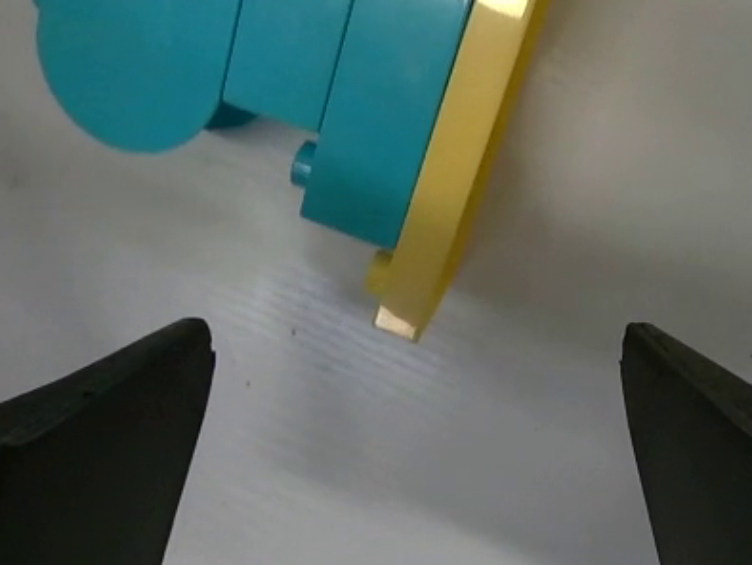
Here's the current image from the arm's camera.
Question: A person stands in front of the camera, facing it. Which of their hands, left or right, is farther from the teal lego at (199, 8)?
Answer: left

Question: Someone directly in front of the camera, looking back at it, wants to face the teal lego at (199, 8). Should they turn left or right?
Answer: right

